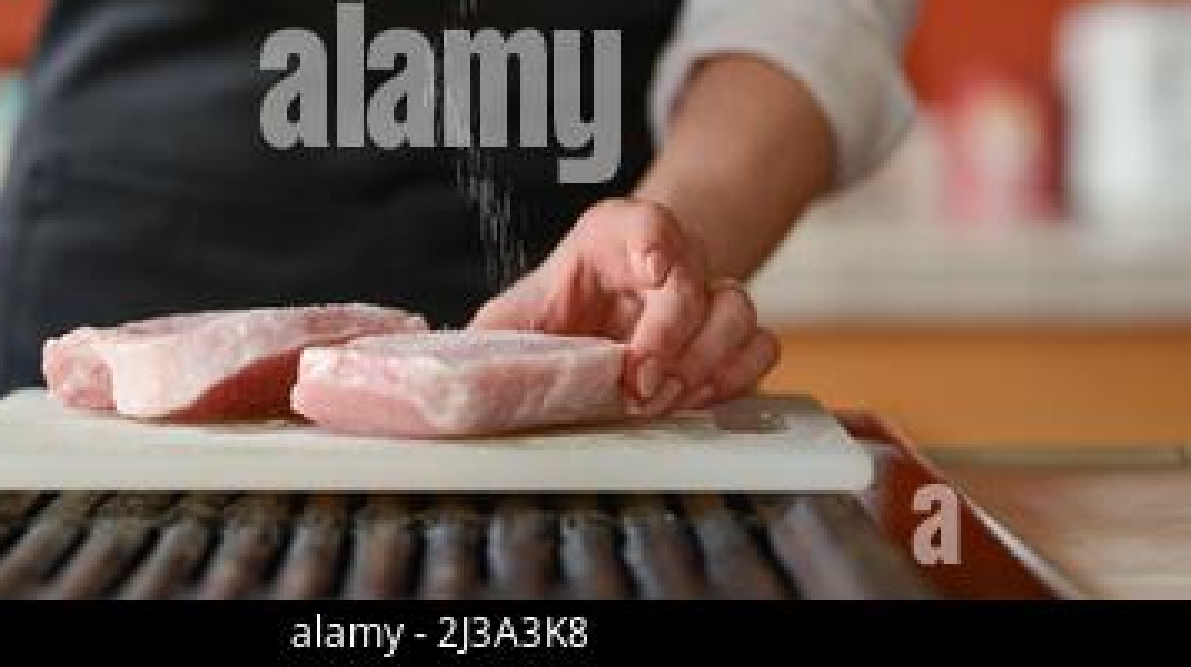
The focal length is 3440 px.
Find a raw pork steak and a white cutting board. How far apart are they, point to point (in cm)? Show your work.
Raw pork steak: at (205, 358), depth ≈ 114.8 cm
White cutting board: at (402, 465), depth ≈ 107.2 cm
Offset in the image plane ≈ 7.2 cm
Depth offset = 114.8 - 107.2 = 7.6 cm
Total distance = √(offset in the image plane² + depth offset²) = √(7.2² + 7.6²) = 10.5 cm
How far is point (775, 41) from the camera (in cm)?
144.3
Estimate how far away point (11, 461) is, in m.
1.086
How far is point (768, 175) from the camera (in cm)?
140.4
